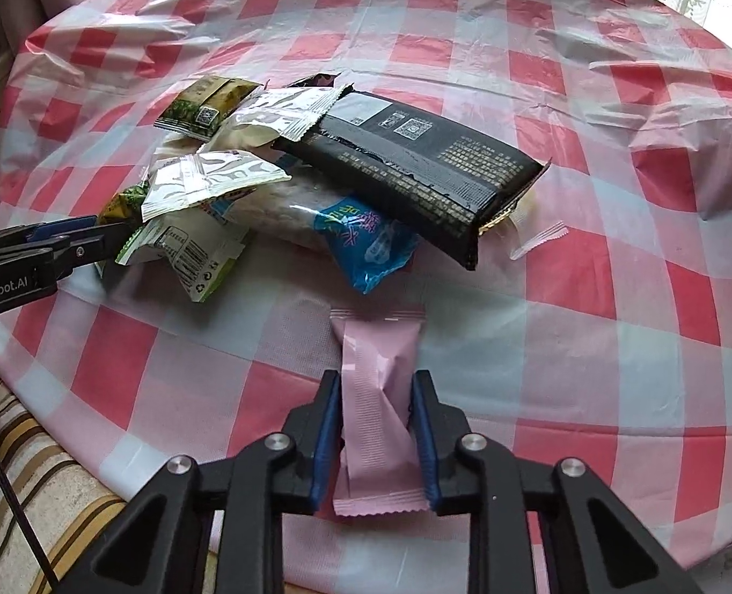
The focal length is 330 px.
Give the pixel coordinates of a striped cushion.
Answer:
[51, 499]

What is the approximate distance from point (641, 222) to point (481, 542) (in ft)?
0.744

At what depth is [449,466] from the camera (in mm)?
74

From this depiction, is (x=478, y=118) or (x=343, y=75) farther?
(x=343, y=75)

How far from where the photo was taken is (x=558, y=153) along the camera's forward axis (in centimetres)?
19.2

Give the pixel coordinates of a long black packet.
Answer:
(421, 172)

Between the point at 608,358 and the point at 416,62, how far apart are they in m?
0.281

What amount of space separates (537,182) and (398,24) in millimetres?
245

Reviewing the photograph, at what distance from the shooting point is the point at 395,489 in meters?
0.098

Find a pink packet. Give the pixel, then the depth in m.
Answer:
(378,392), 0.111 m

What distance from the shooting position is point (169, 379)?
13.1 cm

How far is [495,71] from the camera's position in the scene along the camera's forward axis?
234 mm

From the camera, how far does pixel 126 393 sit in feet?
0.418

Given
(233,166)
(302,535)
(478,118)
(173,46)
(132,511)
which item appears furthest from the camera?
(173,46)

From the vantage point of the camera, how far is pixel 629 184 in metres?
0.181

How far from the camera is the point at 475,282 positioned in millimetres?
148

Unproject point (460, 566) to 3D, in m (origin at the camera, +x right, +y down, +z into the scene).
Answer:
(0.035, 0.104, 0.092)

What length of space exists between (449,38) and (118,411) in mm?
398

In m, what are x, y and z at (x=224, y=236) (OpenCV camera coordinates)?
(-0.067, -0.028, 0.145)

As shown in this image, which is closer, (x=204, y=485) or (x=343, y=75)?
(x=204, y=485)

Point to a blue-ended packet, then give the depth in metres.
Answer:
(367, 242), 0.127 metres
